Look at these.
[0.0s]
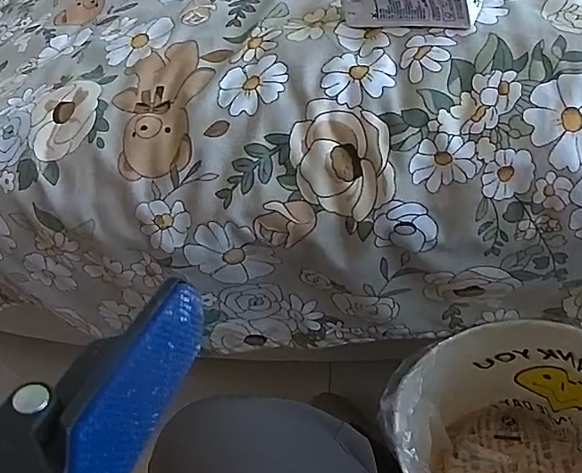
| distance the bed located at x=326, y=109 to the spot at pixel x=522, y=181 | 0.162 metres |
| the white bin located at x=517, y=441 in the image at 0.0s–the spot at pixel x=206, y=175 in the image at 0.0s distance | 0.568 metres |
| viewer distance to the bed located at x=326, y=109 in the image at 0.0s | 0.420 metres |
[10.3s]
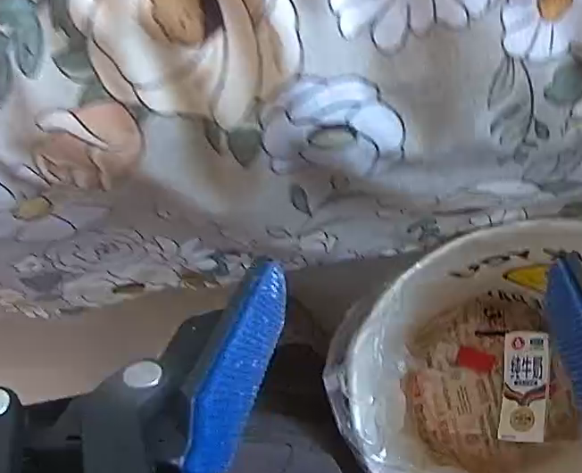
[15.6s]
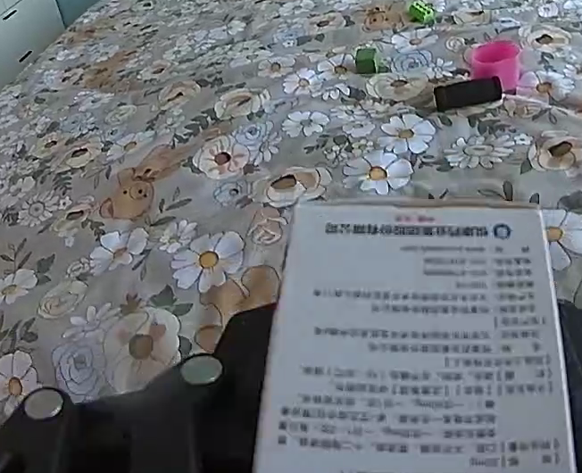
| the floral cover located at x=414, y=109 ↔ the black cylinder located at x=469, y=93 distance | 0.075 metres |
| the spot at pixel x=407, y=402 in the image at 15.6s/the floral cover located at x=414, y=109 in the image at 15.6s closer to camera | the spot at pixel x=407, y=402 in the image at 15.6s |
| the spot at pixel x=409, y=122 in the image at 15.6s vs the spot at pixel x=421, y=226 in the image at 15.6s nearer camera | the spot at pixel x=421, y=226 in the image at 15.6s |
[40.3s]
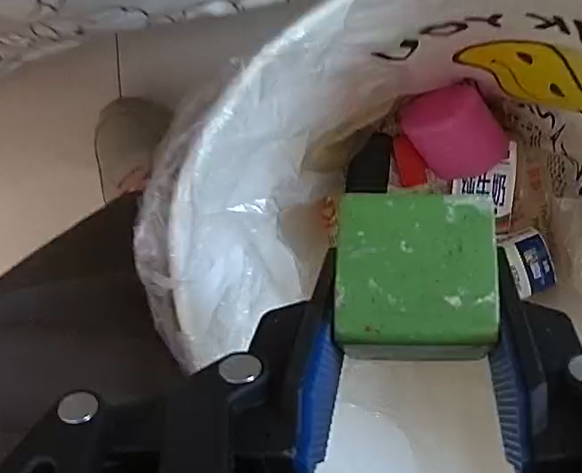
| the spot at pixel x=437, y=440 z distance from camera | 0.263 metres |
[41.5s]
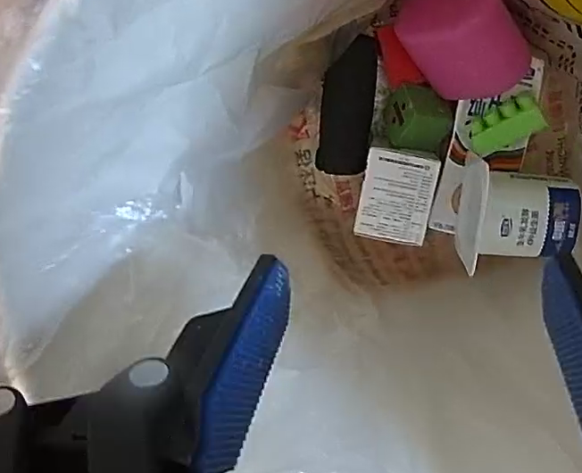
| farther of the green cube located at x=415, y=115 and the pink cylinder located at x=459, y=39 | the green cube |
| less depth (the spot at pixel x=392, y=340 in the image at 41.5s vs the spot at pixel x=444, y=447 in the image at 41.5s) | the spot at pixel x=444, y=447 in the image at 41.5s |
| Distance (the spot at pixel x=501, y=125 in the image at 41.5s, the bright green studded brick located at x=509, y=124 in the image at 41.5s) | 0.004 metres |
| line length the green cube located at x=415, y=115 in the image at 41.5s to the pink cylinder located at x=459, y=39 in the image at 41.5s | 0.055 metres |
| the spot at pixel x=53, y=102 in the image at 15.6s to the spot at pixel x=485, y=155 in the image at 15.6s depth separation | 0.470 metres |
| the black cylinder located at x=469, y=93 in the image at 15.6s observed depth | 0.636 metres |
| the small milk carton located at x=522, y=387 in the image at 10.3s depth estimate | 0.526 metres |
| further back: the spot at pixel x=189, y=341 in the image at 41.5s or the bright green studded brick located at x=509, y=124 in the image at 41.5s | the bright green studded brick located at x=509, y=124 in the image at 41.5s |
